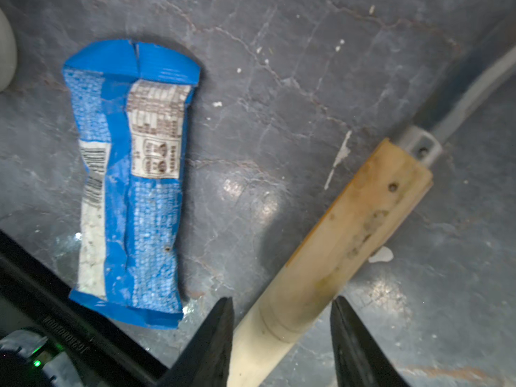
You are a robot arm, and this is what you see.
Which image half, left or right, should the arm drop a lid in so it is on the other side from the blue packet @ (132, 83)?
right
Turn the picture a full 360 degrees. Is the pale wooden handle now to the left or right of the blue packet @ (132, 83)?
right
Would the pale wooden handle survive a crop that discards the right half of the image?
no
